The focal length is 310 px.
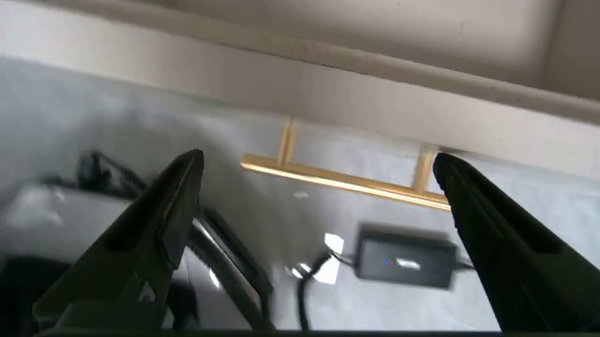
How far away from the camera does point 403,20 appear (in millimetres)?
252

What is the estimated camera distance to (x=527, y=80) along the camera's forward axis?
259 millimetres

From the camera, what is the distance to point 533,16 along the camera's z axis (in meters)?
0.25

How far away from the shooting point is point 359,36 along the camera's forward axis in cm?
25.5

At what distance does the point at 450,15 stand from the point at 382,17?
5.5 cm

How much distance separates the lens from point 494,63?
25.7 centimetres

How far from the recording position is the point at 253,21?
0.841 ft

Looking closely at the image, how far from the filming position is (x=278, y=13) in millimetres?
255

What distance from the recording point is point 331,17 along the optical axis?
0.25 m

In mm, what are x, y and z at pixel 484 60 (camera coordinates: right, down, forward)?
(157, -91, 257)

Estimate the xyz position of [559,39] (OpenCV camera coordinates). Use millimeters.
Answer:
(211, -103, 245)

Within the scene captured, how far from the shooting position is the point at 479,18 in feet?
0.82

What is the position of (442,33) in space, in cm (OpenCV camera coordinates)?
(11.9, -11.2, 25.3)
